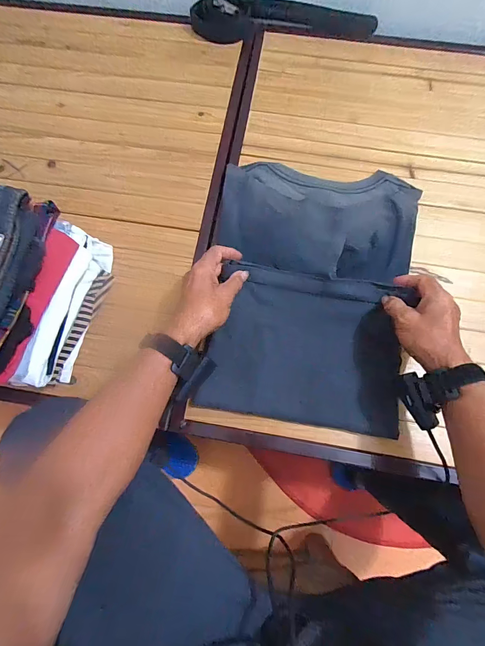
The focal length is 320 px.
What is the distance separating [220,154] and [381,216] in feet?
0.98

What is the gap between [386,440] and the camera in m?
0.45

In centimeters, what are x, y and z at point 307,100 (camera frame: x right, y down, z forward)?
(12.2, -41.7, 60.7)

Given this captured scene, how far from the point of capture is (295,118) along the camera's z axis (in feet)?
1.98

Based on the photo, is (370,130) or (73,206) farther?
(370,130)

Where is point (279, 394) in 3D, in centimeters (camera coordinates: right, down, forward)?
(5.3, 10.2, 46.5)

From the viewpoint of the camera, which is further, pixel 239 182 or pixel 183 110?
pixel 183 110

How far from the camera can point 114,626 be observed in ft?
1.14

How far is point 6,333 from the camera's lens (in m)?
0.37

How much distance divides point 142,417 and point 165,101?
1.924ft

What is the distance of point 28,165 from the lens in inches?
22.89

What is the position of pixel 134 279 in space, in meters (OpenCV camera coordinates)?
(-0.176, -0.070, 0.530)

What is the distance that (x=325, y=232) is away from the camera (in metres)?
0.52

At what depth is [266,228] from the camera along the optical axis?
1.723 ft

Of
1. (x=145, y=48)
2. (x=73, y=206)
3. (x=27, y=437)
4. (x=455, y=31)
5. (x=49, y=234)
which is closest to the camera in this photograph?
(x=27, y=437)

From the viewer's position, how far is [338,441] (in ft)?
1.50

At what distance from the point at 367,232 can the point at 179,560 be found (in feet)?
1.73

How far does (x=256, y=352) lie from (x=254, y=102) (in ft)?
1.58

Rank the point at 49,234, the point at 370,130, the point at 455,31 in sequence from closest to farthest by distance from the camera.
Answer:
the point at 49,234 → the point at 370,130 → the point at 455,31

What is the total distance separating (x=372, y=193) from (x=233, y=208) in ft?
0.76

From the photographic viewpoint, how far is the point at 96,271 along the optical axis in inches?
19.30

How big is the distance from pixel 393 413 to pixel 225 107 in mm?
601

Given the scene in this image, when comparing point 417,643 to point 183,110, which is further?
point 183,110
